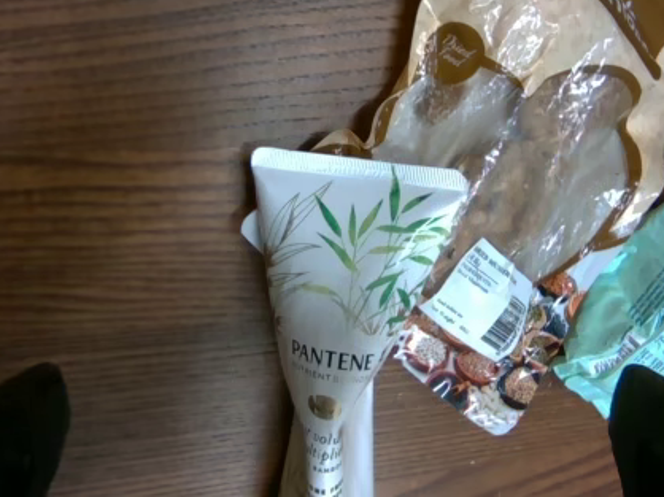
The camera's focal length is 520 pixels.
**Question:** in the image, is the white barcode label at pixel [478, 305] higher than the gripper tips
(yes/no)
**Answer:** Yes

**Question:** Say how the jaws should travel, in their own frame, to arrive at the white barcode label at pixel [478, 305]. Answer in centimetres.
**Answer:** Right: 6.3 centimetres, then down: 6.0 centimetres, then forward: 10.8 centimetres

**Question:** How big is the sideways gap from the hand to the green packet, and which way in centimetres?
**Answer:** Right: 15.5 centimetres

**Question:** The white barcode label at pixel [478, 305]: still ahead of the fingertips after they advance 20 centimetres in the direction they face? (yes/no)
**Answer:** No

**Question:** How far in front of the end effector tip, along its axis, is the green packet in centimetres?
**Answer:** 12.7 centimetres

